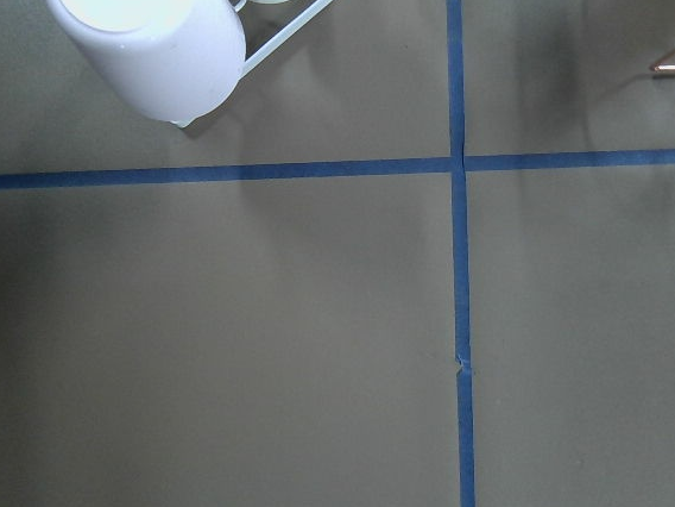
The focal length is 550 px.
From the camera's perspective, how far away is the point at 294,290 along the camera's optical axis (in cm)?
37.3

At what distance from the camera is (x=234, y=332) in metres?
0.375

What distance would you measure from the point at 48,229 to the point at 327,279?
0.192m

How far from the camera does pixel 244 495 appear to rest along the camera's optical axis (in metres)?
0.376

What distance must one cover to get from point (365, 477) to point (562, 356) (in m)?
0.157

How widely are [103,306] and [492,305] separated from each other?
0.263 meters

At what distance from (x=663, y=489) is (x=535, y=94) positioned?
0.280 m

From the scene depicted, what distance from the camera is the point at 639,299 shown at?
0.364 m

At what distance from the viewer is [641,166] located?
36.2 cm

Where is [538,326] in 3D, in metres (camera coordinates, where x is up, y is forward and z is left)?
(-0.049, 0.367, -0.135)

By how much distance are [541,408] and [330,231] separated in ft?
0.608

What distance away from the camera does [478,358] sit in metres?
0.369

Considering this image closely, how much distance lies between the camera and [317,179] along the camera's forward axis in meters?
0.372

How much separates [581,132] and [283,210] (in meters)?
0.204

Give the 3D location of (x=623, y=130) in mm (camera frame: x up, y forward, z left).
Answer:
(81, 362, -189)

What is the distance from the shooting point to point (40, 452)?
1.252 feet

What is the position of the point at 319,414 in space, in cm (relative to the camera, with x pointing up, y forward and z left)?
(-10.9, 37.4, 1.2)

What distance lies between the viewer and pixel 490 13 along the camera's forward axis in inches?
14.36
